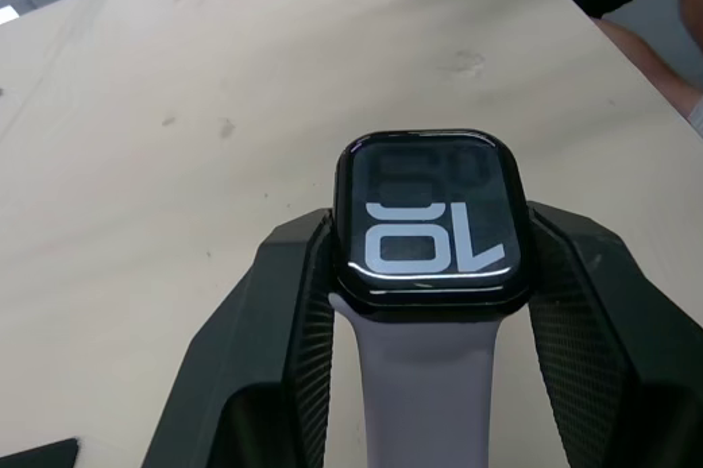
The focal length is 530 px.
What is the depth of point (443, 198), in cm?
9.3
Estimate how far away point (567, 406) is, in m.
0.074
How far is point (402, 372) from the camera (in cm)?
8.7
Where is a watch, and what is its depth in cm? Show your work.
Pixel: (435, 259)
Endpoints: (339, 312), (512, 312)
Span in the image = 512 - 339 = 173 px
Physical span ≈ 2.7 cm
Distance from the camera = focal length · physical span / span in the image = 530 · 2.7 / 173 = 8.3 cm
